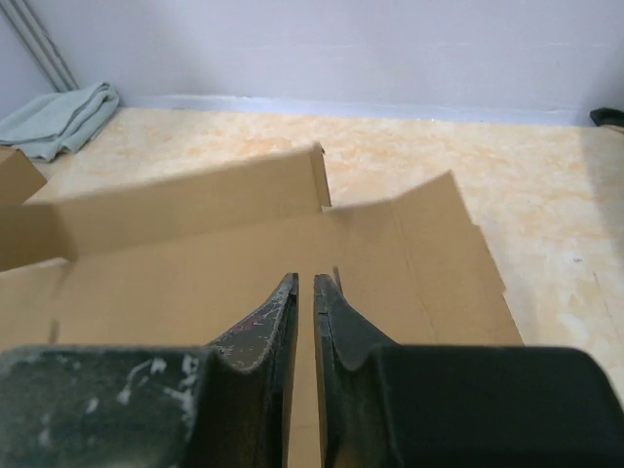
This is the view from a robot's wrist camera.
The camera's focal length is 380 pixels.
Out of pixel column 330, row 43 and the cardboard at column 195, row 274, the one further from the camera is pixel column 330, row 43.
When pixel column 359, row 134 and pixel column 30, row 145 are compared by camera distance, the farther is pixel column 30, row 145.
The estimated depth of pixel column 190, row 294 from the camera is 14 in.
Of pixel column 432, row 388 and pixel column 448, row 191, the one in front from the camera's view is pixel column 432, row 388.
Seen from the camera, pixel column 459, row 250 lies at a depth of 13 in.
